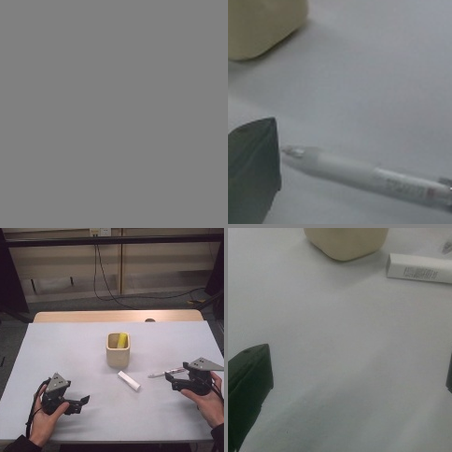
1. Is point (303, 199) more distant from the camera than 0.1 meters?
yep
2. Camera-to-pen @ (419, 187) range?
0.157 meters, roughly.
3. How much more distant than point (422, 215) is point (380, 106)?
It's 0.052 meters deeper.
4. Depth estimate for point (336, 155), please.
Somewhere near 0.175 meters.
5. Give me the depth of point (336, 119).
0.203 meters or so.
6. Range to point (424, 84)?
Looks like 0.216 meters.
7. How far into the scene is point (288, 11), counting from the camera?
Close to 0.246 meters.
